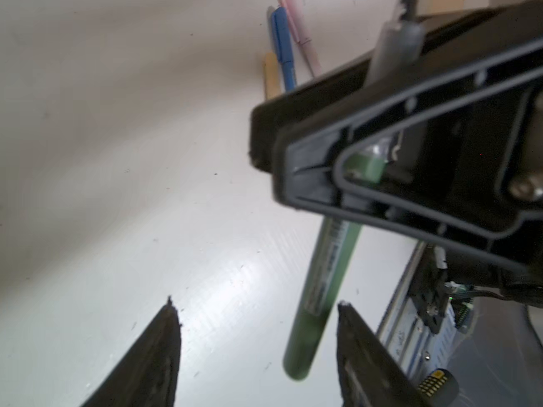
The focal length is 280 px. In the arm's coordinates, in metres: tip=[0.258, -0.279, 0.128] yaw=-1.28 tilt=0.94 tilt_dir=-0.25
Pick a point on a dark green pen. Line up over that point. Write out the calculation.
Dark green pen: at (328, 273)
Spot straight below the gripper: (155, 290)
Offset right in the image: about 0.009 m
Offset up in the image: about 0.015 m
Image right, in the arm's axes = (cos(yaw), sin(yaw)) = (cos(-1.28), sin(-1.28)) = (0.287, -0.958)
Image up, in the arm's axes = (-sin(yaw), cos(yaw)) = (0.958, 0.287)
Move = offset right * image right + offset up * image up = 0.009 * (0.287, -0.958) + 0.015 * (0.958, 0.287) = (0.017, -0.004) m
Target = tip + move = (0.258, -0.279) + (0.017, -0.004) = (0.275, -0.283) m
Length of the move = sqrt(0.017^2 + (-0.004)^2) = 0.017 m
Lined up before moving (within 0.02 m)? 0.017 < 0.02, so yes
